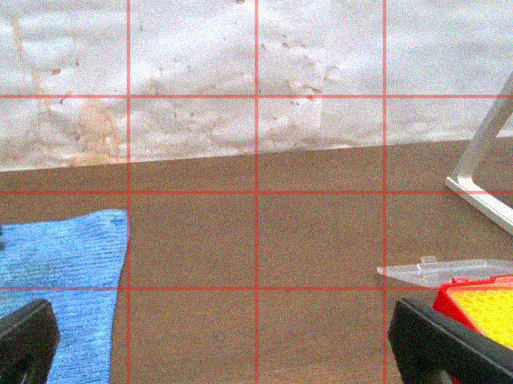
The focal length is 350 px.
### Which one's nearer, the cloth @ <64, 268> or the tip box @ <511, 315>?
The tip box

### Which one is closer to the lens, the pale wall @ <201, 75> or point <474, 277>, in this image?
Point <474, 277>

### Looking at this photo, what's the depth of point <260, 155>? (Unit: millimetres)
639 millimeters

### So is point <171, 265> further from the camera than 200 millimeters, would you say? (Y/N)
Y

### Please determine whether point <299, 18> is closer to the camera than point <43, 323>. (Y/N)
N

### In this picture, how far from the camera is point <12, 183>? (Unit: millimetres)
511 millimeters

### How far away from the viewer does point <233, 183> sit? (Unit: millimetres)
542 millimeters

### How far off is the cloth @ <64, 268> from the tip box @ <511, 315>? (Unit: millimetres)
389 millimeters

